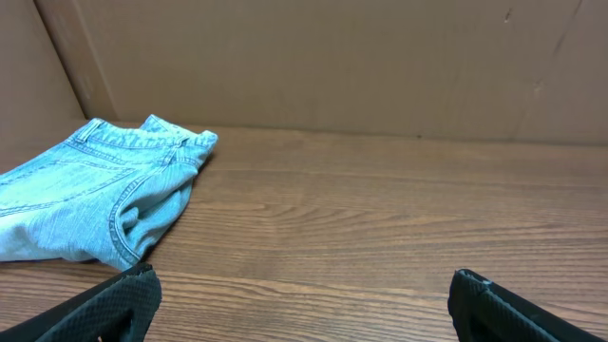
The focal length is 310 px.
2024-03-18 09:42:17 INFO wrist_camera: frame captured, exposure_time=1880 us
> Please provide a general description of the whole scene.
A light blue piece of denim fabric lies bunched up at the left on a brown surface with a wood-grain pattern. Plain brown panels stand behind the surface and at the left. Two dark gripper fingers are visible at the lower corners, with an empty area of the surface between them.
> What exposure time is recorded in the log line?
1880 us
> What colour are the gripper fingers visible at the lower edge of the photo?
Black or dark grey
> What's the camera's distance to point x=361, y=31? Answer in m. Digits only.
0.507
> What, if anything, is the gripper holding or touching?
Nothing visible
